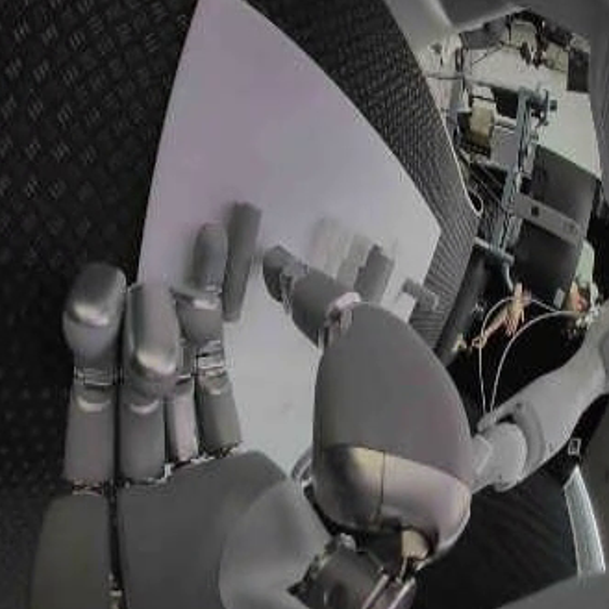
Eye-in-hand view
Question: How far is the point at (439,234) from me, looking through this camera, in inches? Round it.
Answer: 14 inches.

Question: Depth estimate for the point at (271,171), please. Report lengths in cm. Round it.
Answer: 13 centimetres.

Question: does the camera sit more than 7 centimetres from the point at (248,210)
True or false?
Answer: True.

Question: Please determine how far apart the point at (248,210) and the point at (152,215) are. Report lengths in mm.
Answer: 46 millimetres.

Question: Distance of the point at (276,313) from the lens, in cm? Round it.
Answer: 17 centimetres.

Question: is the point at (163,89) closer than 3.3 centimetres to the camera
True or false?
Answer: False.

